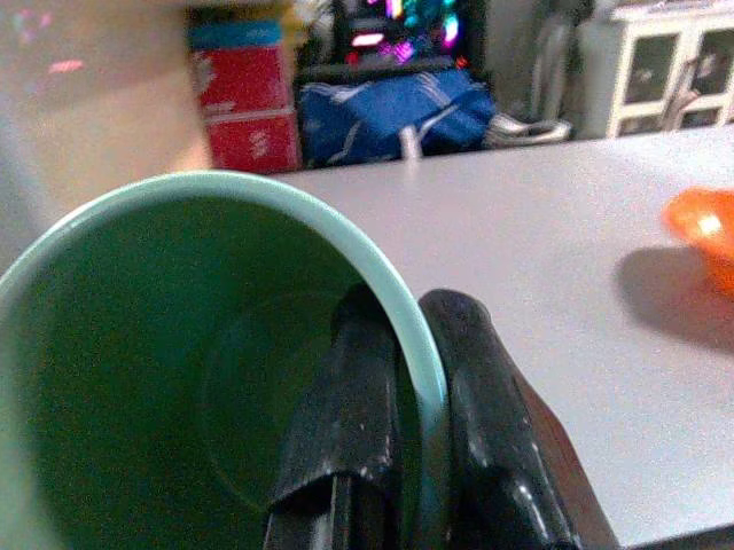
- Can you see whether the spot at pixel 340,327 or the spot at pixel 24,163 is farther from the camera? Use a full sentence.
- Between the spot at pixel 340,327 and the spot at pixel 24,163, the more distant from the lens is the spot at pixel 24,163.
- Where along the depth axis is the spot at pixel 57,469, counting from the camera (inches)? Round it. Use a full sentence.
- The range from the camera to the spot at pixel 57,469 is 4 inches.
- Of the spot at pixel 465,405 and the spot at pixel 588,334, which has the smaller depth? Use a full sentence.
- Comparing the spot at pixel 465,405 with the spot at pixel 588,334, the nearer to the camera is the spot at pixel 465,405.
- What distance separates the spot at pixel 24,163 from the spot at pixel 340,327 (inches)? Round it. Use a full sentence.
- The actual distance between the spot at pixel 24,163 and the spot at pixel 340,327 is close to 10 inches.
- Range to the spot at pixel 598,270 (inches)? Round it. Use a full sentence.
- From the look of it, the spot at pixel 598,270 is 18 inches from the camera.
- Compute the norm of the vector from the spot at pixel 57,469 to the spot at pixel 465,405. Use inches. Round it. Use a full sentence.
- A straight line from the spot at pixel 57,469 to the spot at pixel 465,405 would be 3 inches long.
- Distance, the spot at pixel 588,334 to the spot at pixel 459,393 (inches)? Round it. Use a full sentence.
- The spot at pixel 459,393 lies at a distance from the spot at pixel 588,334 of about 14 inches.
